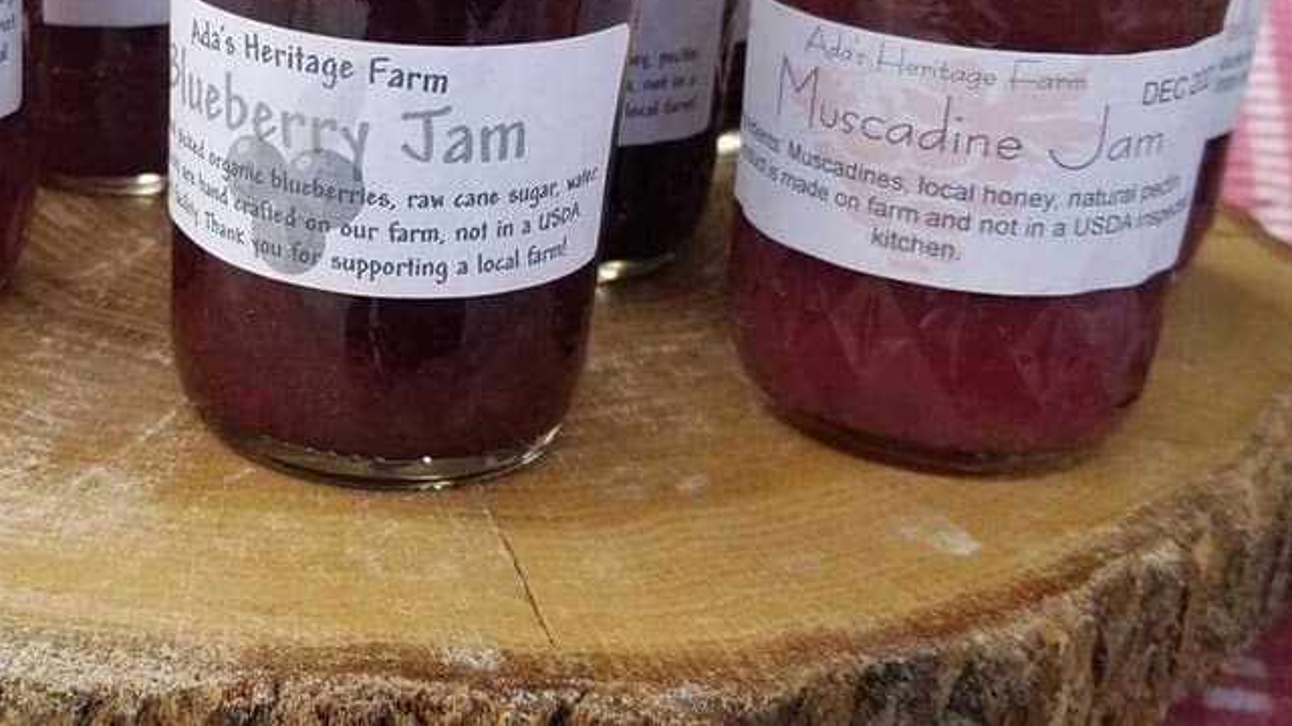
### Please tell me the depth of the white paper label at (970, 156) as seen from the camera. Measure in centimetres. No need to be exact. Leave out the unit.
36

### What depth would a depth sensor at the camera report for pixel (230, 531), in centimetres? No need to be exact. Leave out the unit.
36

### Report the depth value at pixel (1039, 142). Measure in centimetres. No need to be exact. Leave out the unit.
36

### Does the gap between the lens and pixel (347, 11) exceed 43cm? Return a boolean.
False

